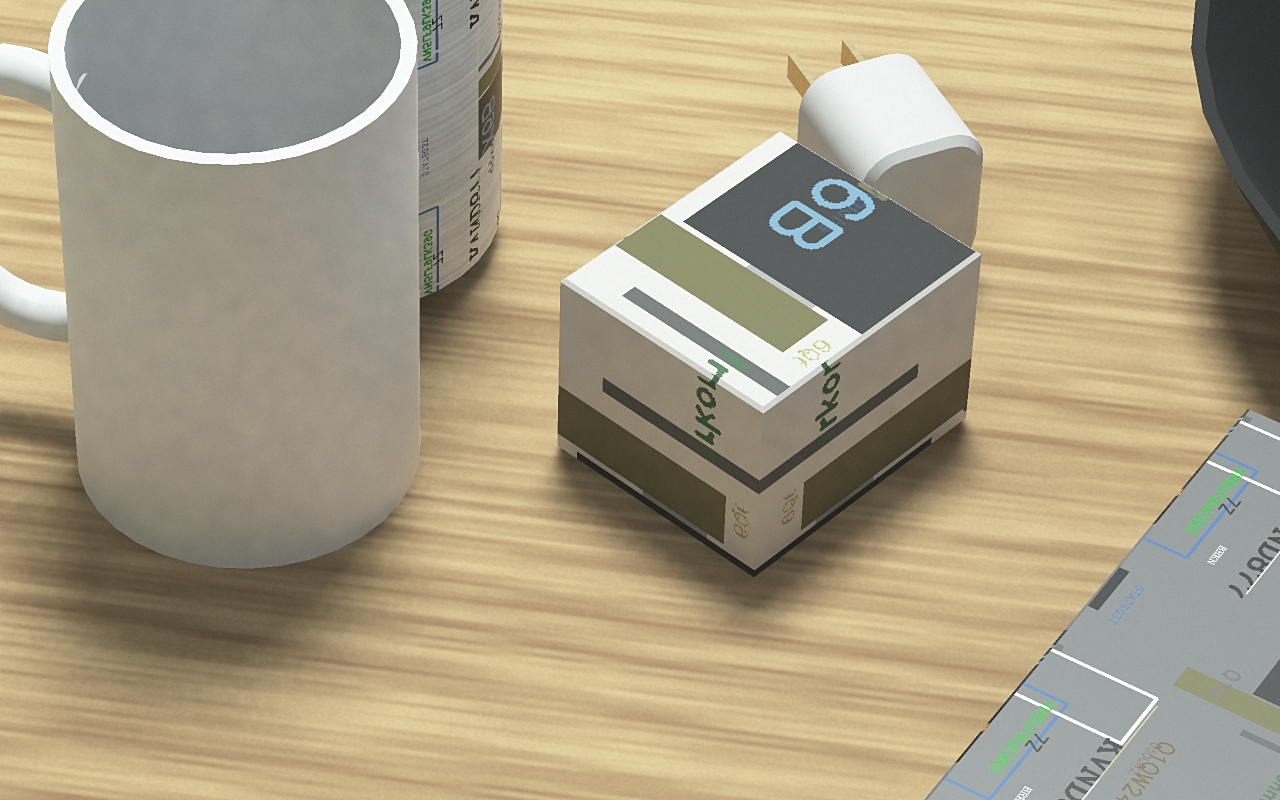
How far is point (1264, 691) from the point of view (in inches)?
34.94

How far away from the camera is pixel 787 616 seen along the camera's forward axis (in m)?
0.98

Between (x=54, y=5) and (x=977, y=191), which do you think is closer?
(x=977, y=191)

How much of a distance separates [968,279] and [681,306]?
2.33 inches

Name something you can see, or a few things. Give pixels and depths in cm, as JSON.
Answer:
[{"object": "box", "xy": [766, 351], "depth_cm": 96.8}]

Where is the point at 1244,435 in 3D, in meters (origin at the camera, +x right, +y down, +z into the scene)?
(0.113, 0.007, 0.936)

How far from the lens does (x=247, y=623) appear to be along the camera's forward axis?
97.5cm

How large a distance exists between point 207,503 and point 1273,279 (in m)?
0.24

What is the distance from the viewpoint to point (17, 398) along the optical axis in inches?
40.15

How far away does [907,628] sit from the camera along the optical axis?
0.98 meters

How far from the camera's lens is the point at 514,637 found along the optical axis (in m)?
0.97

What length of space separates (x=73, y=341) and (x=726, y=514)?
0.13 meters

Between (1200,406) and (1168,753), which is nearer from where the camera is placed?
(1168,753)

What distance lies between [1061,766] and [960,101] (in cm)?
25.8

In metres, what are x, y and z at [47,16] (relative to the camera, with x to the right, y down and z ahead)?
(-0.131, -0.085, 1.110)

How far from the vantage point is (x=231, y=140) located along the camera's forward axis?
997 mm

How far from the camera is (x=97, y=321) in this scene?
3.140 feet

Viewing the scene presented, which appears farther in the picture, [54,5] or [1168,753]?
[54,5]
